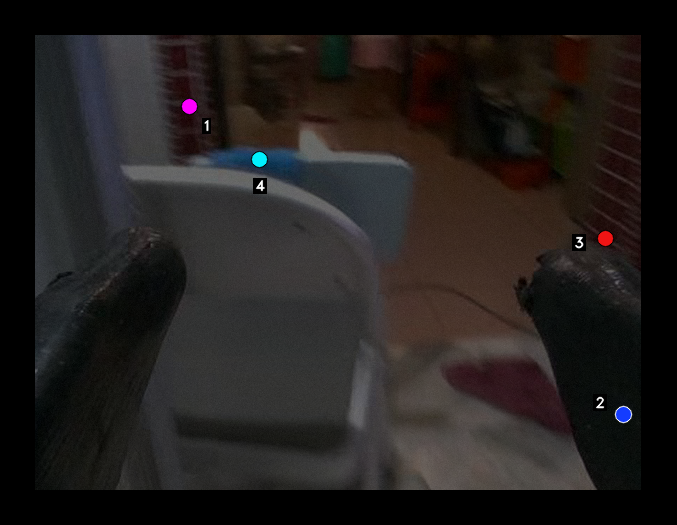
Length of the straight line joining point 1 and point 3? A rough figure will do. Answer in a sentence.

The straight-line distance between point 1 and point 3 is 95 cm.

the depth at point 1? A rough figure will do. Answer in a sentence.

From the viewpoint of this photo, point 1 is 97 cm away.

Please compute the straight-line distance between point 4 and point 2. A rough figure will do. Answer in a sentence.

Point 4 and point 2 are 84 cm apart.

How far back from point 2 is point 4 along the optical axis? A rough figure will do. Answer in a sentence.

Subtracting the depth of point 2 from that of point 4 gives 80 cm.

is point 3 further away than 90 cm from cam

yep

